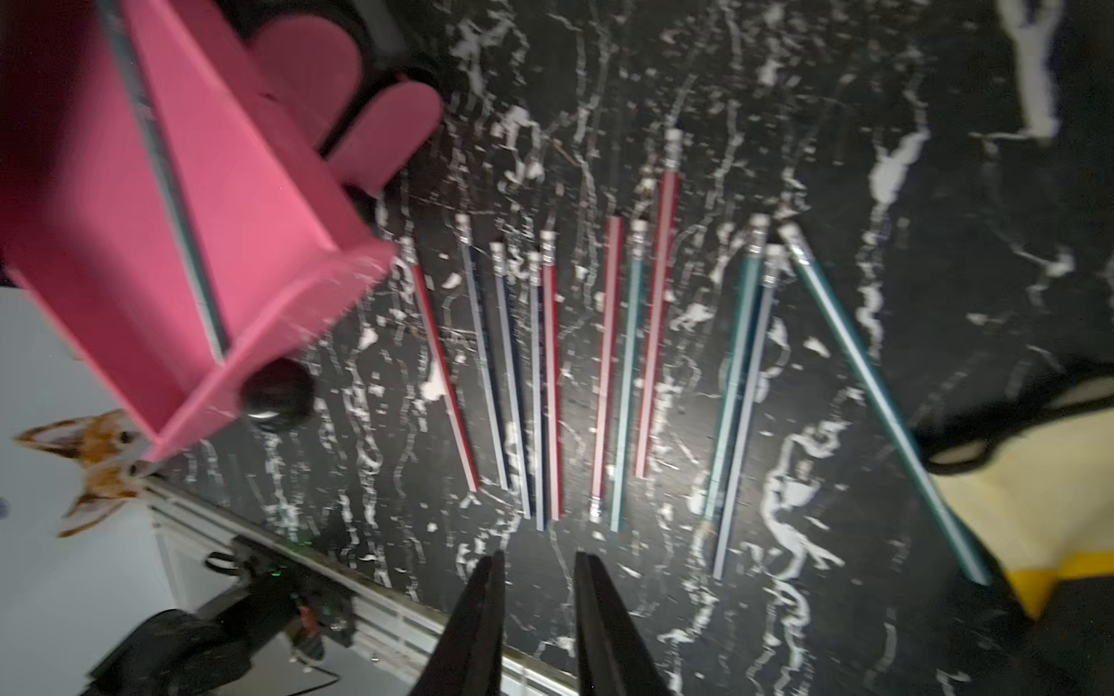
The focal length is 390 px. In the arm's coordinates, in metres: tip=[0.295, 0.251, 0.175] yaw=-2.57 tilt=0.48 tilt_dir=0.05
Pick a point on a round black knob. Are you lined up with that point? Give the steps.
Round black knob: pixel (277, 392)
Going straight down, the gripper lands at: (650, 386)
Gap right in the image ≈ -0.132 m
Gap up in the image ≈ 0.019 m
Image right, in the arm's axes = (cos(yaw), sin(yaw)) = (cos(-2.57), sin(-2.57)) = (-0.841, -0.541)
Image up, in the arm's axes = (-sin(yaw), cos(yaw)) = (0.541, -0.841)
Move = gap right * image right + gap up * image up = -0.132 * (-0.841, -0.541) + 0.019 * (0.541, -0.841) = (0.121, 0.055) m
Goal = tip + move = (0.295, 0.251) + (0.121, 0.055) = (0.416, 0.306) m
Distance to move = sqrt(0.121^2 + 0.055^2) = 0.133 m
Lined up (within 0.02 m)? 0.133 >= 0.02, so no
